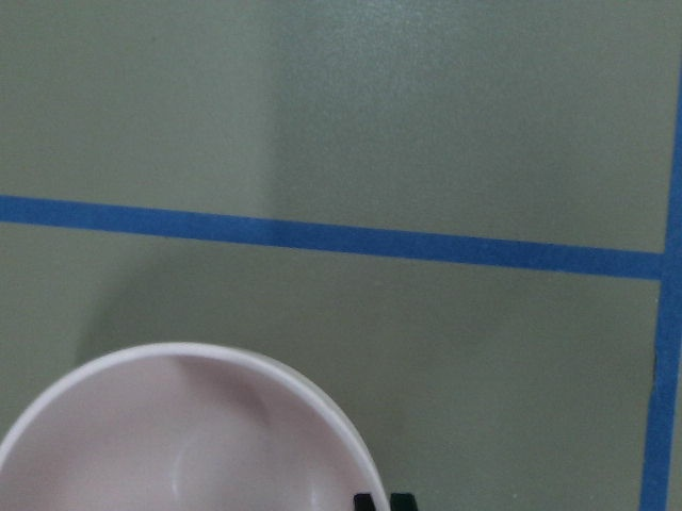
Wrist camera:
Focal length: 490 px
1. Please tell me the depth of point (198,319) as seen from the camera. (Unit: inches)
7.6 inches
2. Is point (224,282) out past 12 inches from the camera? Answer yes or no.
no
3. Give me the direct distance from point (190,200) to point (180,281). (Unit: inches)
1.3 inches
